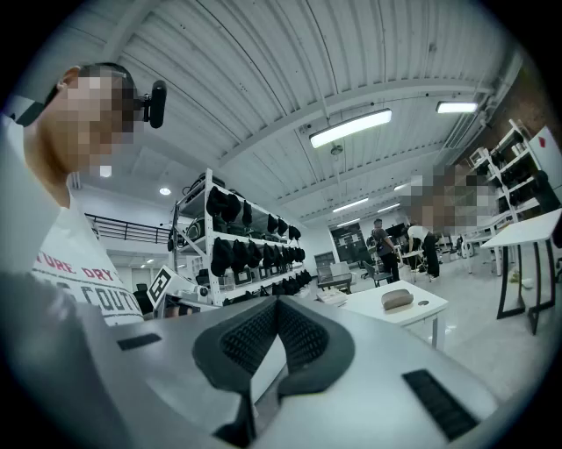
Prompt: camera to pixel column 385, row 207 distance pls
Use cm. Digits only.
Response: 452.8

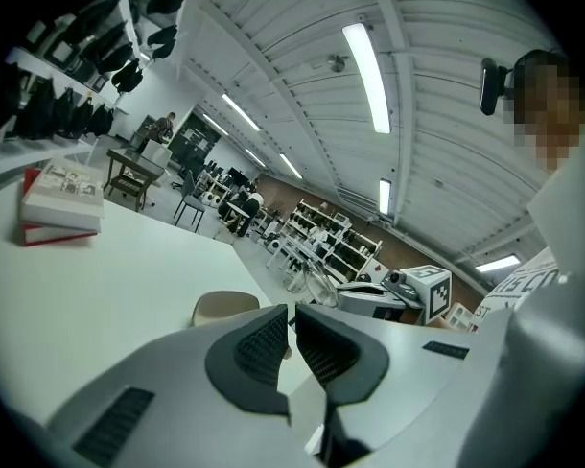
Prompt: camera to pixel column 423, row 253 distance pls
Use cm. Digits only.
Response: 307.1

